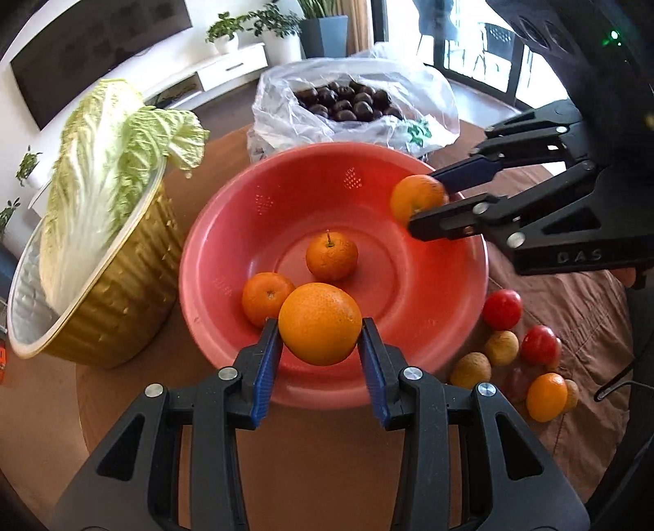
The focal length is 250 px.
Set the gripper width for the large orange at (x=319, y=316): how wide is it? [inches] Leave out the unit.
1.4
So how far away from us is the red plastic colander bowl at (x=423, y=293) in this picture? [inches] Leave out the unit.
6.3
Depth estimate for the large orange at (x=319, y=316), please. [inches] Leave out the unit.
3.9
